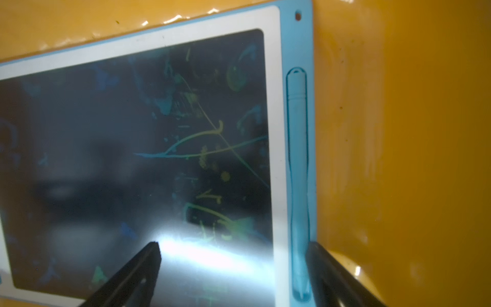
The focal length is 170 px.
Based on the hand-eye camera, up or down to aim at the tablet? up
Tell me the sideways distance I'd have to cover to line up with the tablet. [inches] left by 2.1 inches
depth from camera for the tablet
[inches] 4.2 inches
